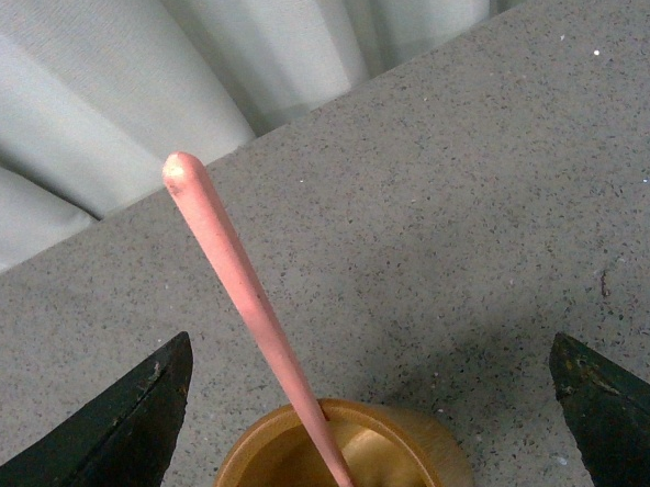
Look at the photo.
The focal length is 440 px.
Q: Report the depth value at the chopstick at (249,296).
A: around 10.2 centimeters
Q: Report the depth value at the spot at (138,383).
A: around 7.9 centimeters
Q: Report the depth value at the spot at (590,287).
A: around 24.8 centimeters
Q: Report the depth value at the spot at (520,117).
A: around 30.3 centimeters
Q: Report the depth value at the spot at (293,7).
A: around 28.8 centimeters
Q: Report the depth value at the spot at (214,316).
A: around 32.1 centimeters
